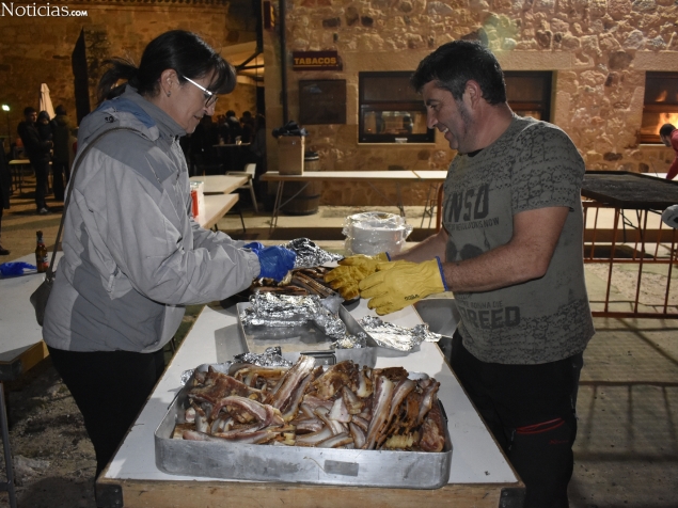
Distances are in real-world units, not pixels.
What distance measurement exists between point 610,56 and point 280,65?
603cm

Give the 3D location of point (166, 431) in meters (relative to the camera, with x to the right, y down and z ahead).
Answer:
(-0.46, 0.48, 1.49)

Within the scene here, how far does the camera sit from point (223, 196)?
699cm

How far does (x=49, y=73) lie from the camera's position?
17.6 metres

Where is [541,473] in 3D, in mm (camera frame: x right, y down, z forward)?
(754, 816, 2106)

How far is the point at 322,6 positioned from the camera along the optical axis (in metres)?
9.94

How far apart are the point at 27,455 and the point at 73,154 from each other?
27.3 feet

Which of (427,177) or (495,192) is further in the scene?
(427,177)

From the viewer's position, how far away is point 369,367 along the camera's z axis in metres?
1.96

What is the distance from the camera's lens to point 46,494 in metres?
3.03

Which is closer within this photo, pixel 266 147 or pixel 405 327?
pixel 405 327

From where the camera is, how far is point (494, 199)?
6.67ft

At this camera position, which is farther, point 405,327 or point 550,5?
point 550,5

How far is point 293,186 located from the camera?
390 inches

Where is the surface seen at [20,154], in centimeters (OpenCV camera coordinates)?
(-1008, -316, 1748)

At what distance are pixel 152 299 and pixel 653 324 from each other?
5.19 m

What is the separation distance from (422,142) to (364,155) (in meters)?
1.14

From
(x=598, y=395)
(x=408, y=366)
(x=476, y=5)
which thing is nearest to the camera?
(x=408, y=366)

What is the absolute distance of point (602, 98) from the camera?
10.5 m

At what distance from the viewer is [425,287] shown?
209 cm

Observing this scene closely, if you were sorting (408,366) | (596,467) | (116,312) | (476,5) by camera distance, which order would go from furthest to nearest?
(476,5) > (596,467) > (408,366) > (116,312)

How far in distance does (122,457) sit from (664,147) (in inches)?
460

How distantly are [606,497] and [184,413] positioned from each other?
8.32ft
